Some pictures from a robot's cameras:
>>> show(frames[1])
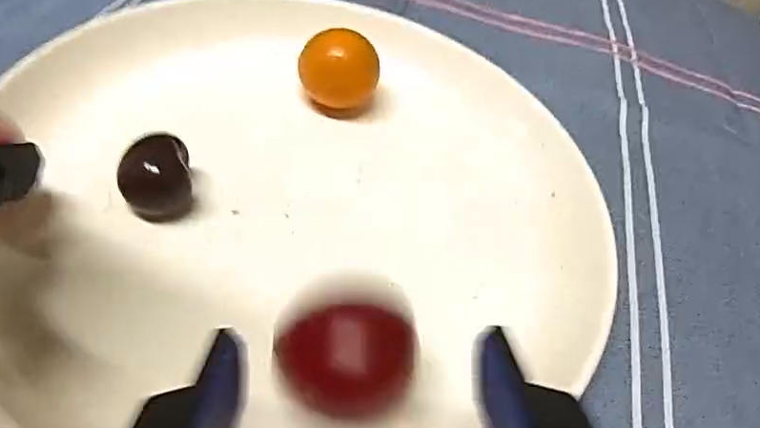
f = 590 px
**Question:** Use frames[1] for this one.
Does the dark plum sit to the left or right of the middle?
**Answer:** left

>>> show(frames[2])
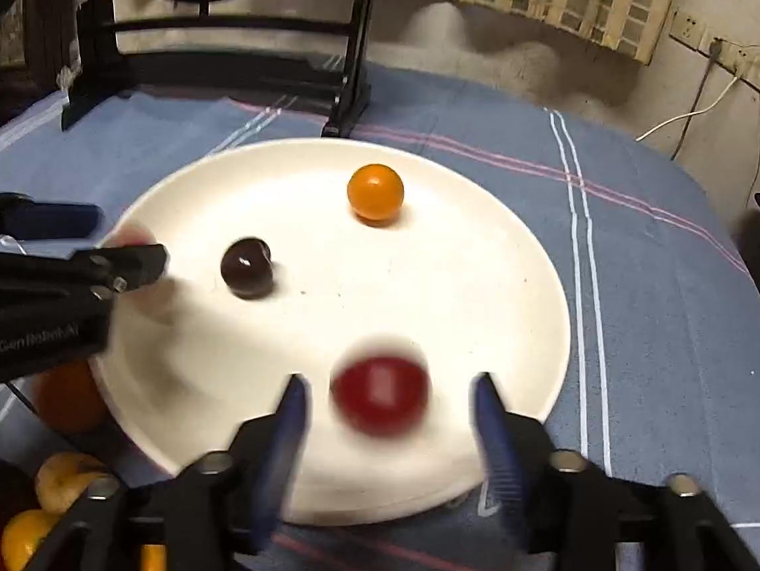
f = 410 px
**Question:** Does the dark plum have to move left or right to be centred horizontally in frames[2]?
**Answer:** right

